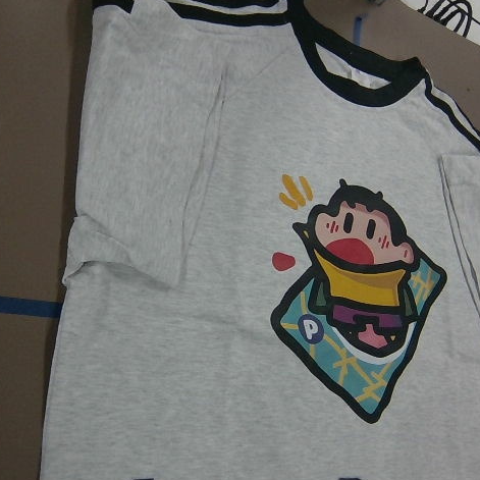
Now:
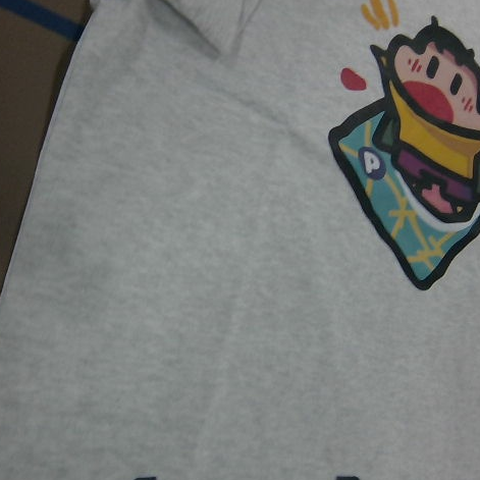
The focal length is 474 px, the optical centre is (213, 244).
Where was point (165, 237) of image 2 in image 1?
[152, 459]
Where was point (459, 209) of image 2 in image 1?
[392, 338]
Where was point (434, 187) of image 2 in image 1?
[368, 326]
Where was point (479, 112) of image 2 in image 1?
[395, 244]
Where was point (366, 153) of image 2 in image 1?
[305, 321]
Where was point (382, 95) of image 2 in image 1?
[310, 264]
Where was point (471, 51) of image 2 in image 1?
[379, 193]
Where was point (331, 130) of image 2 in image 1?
[272, 313]
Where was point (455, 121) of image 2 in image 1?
[375, 261]
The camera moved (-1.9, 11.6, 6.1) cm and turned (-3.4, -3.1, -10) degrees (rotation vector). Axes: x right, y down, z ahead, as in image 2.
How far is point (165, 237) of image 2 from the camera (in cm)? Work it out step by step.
Match in image 1: (152, 459)
Lens distortion: small
Without the rotation = (152, 459) rotated by (3.4, 3.1, 10) degrees = (146, 414)
Parallax in y = 414 - 237 = 177 px
Pixels from centre = 414 - 244 = 170 px
Depth = (focal length * move down - pixels from centre * move ahead) / parallax = (474 * 11.6 - 170 * 6.1) / 177 = (5498.4 - 1037) / 177 = 4461.4 / 177 = 25.2 cm
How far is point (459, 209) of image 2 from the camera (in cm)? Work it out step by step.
Match in image 1: (392, 338)
Lens distortion: small
Without the rotation = (392, 338) rotated by (3.4, 3.1, 10) degrees = (402, 343)
Parallax in y = 343 - 209 = 134 px
Pixels from centre = 343 - 244 = 99 px
Depth = (focal length * move down - pixels from centre * move ahead) / parallax = (474 * 11.6 - 99 * 6.1) / 134 = (5498.4 - 603.9) / 134 = 4894.5 / 134 = 36.5 cm
